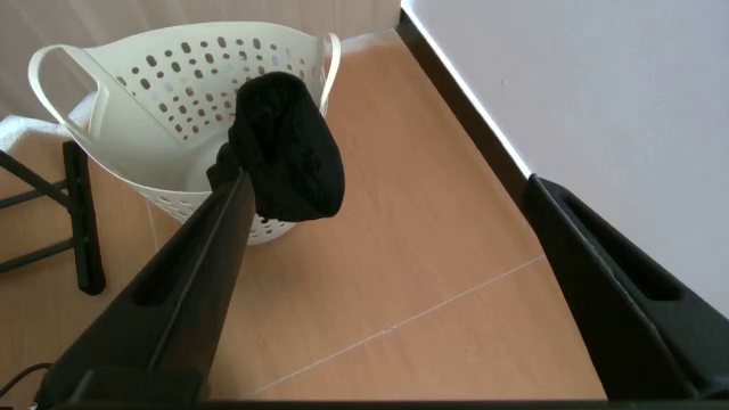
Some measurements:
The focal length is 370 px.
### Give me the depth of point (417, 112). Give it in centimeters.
104.5 cm

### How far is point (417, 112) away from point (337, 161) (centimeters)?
55.7 cm

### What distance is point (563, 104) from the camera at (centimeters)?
69.4 cm

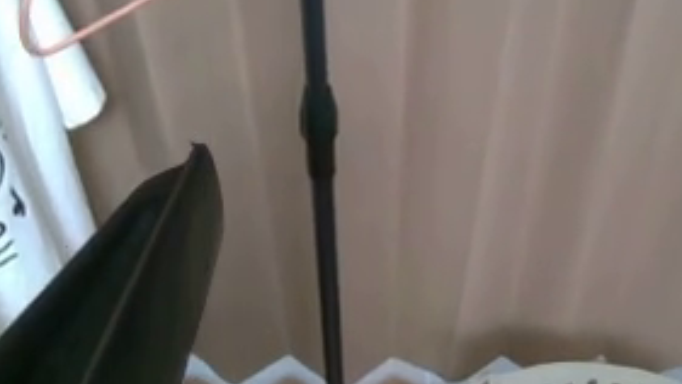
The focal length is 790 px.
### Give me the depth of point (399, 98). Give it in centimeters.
108.5 cm

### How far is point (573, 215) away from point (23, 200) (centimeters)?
74.4 cm

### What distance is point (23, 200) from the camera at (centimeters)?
85.5 cm

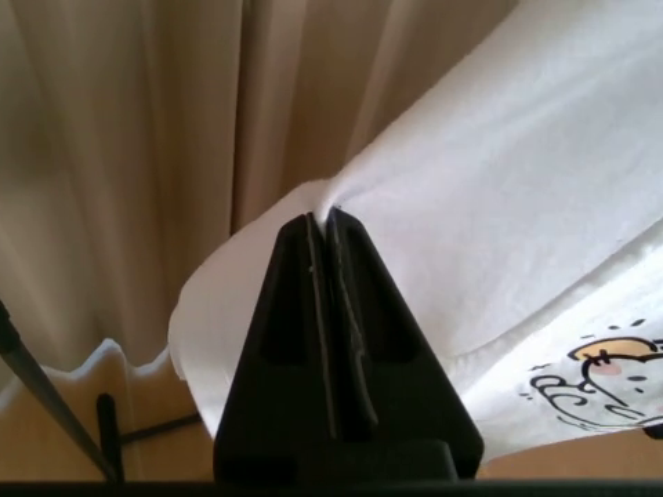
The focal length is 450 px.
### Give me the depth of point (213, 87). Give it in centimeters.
59.2 cm

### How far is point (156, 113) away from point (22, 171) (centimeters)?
21.2 cm

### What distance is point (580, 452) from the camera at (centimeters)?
130.2 cm

